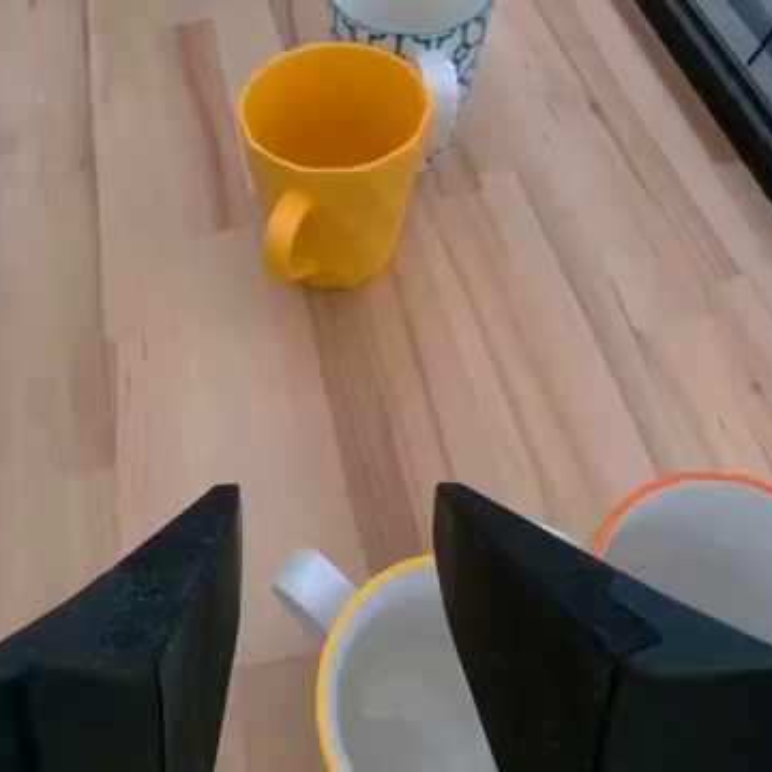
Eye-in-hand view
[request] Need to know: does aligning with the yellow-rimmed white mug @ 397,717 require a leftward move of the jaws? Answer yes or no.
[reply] No.
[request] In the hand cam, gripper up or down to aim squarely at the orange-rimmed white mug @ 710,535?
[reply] down
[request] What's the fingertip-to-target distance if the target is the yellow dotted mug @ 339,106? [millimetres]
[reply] 301
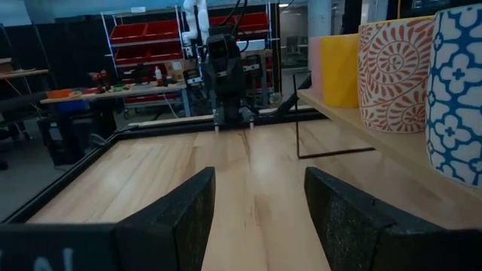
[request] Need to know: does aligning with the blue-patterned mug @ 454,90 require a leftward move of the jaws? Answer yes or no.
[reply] No.
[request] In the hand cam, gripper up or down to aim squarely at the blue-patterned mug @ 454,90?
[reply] up
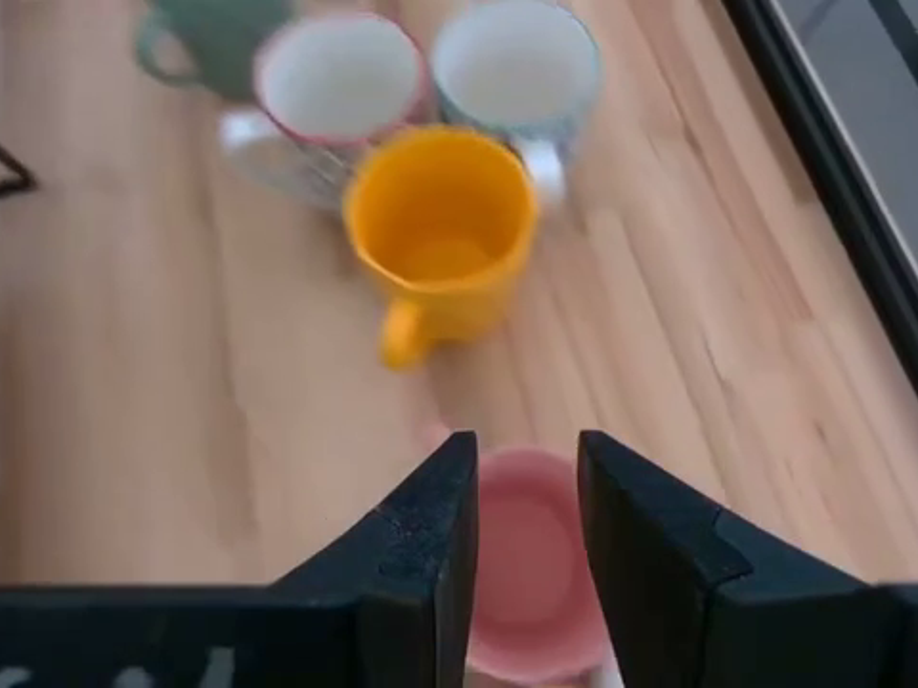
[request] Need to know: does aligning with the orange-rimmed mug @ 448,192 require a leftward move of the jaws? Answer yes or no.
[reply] Yes.
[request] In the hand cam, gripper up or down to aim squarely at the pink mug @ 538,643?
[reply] down
